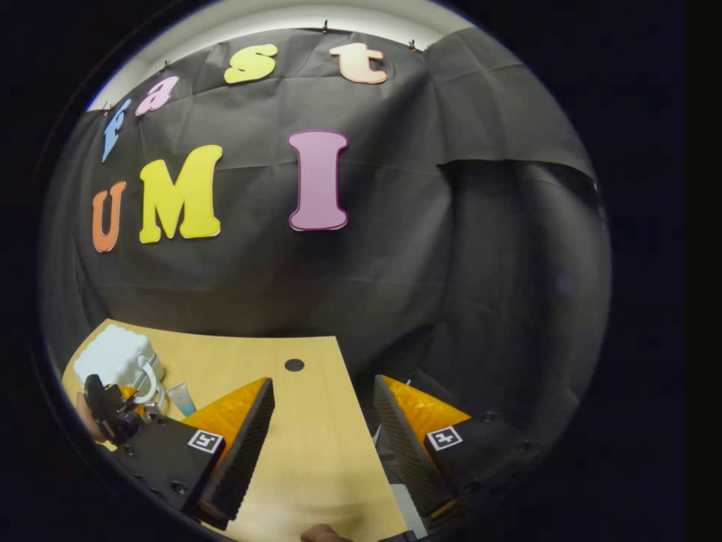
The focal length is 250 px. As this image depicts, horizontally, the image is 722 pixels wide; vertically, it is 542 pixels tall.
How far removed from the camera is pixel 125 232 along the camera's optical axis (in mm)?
503

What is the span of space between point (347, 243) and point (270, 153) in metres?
0.389

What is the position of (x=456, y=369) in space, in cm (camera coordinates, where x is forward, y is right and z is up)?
(79.2, 38.1, -42.4)

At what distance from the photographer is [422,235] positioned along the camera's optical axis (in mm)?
772

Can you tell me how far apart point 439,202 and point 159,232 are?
3.107ft

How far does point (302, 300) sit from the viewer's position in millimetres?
715

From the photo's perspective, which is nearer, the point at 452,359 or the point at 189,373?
the point at 189,373

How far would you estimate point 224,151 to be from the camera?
53.8 centimetres

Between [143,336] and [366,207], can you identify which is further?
[366,207]

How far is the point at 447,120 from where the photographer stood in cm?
68.4

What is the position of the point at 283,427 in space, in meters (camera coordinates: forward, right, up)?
(0.366, -0.144, -0.364)

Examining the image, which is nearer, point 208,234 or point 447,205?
point 208,234

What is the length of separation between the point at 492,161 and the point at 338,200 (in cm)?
53.2

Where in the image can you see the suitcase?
[114,355]

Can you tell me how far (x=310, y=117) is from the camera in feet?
1.902

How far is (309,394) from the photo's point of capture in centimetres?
48.4

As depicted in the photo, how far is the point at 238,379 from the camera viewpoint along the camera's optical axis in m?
0.491

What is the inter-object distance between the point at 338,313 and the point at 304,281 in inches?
6.57
